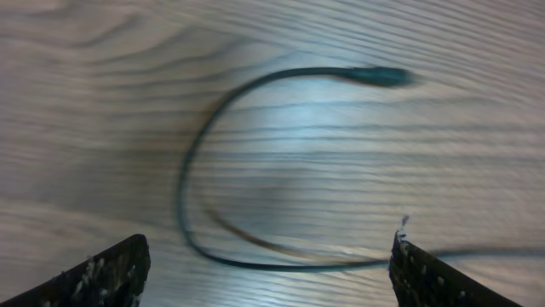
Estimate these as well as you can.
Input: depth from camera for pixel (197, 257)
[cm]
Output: 18.0 cm.
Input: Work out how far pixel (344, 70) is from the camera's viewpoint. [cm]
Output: 17.4 cm.
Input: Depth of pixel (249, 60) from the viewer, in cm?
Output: 16.7 cm.
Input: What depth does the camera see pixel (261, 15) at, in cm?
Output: 16.4 cm.
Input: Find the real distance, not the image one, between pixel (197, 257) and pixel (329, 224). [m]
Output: 0.089 m.
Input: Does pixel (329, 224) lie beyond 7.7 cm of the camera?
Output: Yes.
